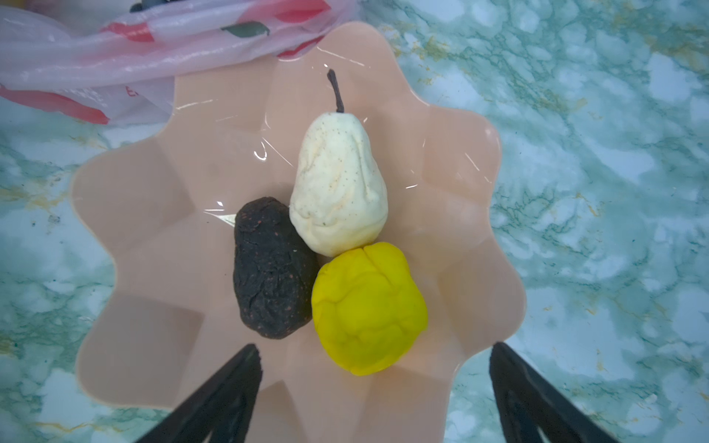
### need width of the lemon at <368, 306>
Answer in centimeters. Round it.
6 cm

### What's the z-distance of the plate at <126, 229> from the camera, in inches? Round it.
6 in

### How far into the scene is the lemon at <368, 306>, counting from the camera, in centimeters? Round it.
13 cm

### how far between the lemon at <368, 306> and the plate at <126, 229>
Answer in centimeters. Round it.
15 cm

